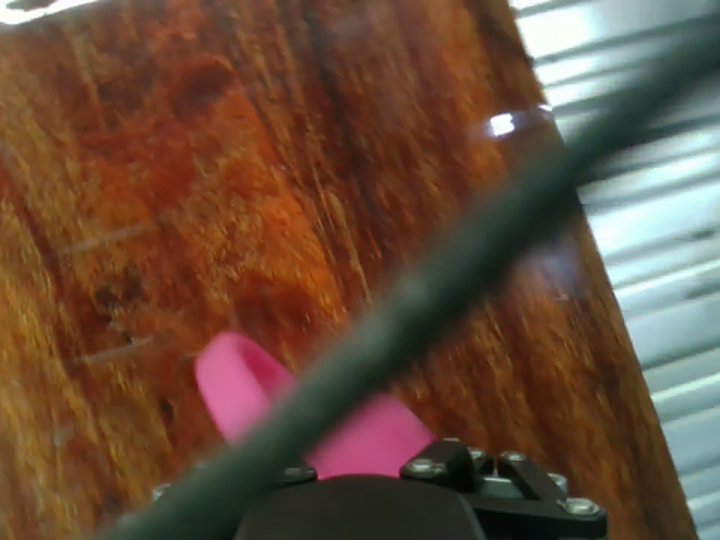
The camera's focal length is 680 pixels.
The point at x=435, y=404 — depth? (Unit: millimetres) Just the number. 487
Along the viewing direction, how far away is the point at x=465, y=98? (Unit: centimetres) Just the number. 50.7
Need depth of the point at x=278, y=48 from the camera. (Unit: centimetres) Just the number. 50.2
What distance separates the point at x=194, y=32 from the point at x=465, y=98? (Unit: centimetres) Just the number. 20.6
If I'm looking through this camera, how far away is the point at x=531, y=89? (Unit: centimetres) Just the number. 51.1
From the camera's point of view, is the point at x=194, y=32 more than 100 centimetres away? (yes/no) no
